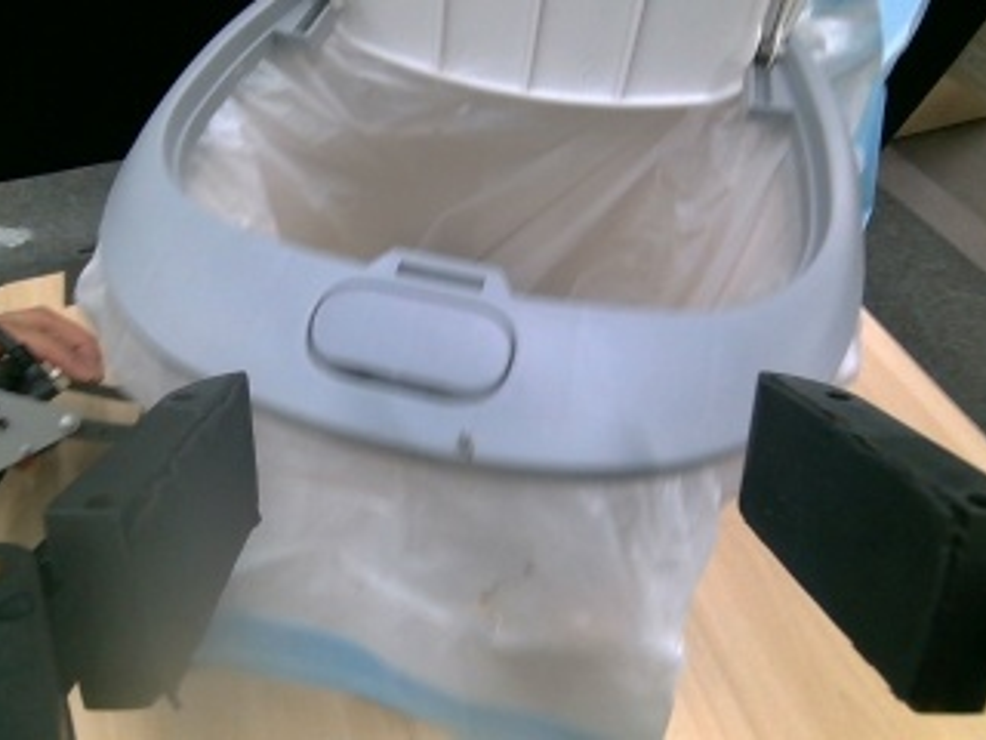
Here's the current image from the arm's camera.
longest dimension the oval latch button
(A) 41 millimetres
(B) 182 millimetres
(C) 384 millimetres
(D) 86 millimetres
A

